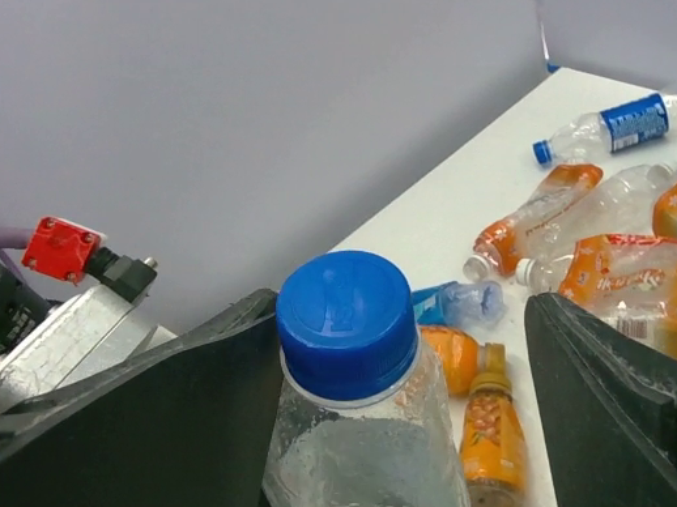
Which way the blue cap at (346, 327) moves to reach the small orange bottle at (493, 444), left or right in the image: right.
the depth move for the blue cap at (346, 327) to reach the small orange bottle, relative to the camera, is farther
For the small orange bottle versus the blue cap at (346, 327) in the camera frame, the vertical direction is down.
